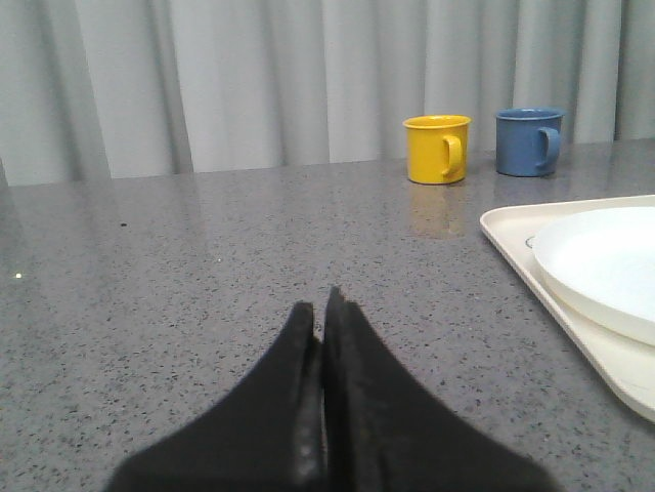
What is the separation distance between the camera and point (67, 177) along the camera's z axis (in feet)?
2.39

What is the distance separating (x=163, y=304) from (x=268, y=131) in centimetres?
40.0

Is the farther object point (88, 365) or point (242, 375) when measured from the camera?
point (88, 365)

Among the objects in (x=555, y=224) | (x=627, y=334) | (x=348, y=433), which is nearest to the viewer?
(x=348, y=433)

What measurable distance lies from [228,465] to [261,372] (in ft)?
0.09

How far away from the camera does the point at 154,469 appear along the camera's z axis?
0.06m

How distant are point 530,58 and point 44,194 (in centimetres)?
67.8

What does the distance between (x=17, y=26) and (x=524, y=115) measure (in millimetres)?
649

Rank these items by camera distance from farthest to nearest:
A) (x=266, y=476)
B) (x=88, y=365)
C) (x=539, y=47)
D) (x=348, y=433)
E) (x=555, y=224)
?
(x=539, y=47) > (x=555, y=224) > (x=88, y=365) > (x=348, y=433) > (x=266, y=476)

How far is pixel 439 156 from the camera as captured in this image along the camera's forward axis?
21.96 inches

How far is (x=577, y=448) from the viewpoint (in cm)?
20.5

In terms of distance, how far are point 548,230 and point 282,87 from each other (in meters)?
0.44

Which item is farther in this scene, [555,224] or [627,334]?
[555,224]

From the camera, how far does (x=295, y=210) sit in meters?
0.53

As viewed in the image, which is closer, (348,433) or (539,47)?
(348,433)

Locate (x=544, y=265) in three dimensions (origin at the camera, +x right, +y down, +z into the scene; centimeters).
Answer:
(13.3, 2.6, 31.1)

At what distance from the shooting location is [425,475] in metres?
0.06

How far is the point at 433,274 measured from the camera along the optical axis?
36.3cm

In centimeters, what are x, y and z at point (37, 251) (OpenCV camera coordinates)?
(-27.3, 2.7, 47.5)

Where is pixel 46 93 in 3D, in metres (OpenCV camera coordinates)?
(-0.382, -0.175, 0.686)

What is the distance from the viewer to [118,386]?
26.9 cm

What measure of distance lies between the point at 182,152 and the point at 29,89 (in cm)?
21.1

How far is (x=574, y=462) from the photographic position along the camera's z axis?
0.20 m
